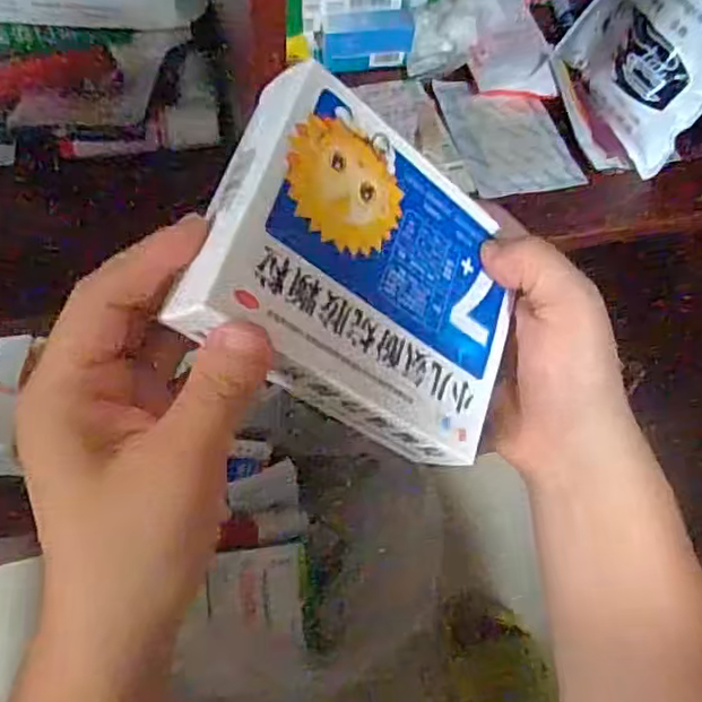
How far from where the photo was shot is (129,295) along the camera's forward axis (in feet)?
0.744

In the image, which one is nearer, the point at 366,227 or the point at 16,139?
the point at 366,227

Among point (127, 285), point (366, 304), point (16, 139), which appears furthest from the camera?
point (16, 139)

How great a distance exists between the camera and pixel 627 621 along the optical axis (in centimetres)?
29.3

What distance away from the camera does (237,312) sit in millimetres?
219

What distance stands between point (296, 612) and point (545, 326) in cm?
51.5

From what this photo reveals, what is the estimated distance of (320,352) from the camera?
0.778 feet

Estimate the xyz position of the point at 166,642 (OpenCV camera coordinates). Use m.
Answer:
(-0.054, 0.086, 0.219)

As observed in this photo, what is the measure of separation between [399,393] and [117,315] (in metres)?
0.098

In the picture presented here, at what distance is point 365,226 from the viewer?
0.253 m

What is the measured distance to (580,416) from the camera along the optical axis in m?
0.284

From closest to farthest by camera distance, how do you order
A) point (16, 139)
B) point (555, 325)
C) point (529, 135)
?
1. point (555, 325)
2. point (16, 139)
3. point (529, 135)

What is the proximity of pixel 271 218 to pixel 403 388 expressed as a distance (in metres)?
0.076

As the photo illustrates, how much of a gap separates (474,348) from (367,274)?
5.9cm

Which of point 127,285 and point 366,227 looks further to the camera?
point 366,227

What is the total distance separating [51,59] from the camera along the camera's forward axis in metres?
0.549

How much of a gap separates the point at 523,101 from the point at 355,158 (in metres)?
0.446

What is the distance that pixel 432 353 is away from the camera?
10.55 inches

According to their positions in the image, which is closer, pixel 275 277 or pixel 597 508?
pixel 275 277

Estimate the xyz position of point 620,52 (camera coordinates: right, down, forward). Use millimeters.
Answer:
(232, -257, 601)

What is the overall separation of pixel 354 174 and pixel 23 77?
0.406 meters

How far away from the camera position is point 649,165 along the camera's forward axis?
23.98 inches

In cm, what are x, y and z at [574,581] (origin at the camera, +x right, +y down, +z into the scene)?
(9.5, 9.7, 30.2)
